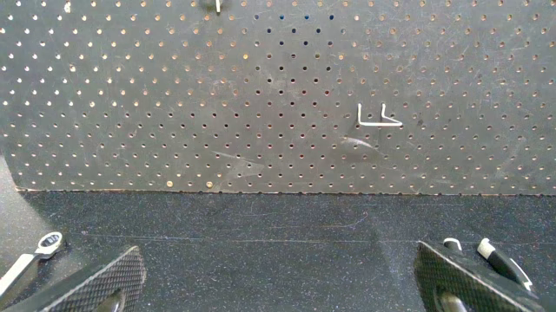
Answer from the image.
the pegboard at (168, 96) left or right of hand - Left.
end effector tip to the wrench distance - 12.4 inches.
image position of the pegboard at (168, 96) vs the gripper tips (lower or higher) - Higher.
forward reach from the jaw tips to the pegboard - 9.5 inches.
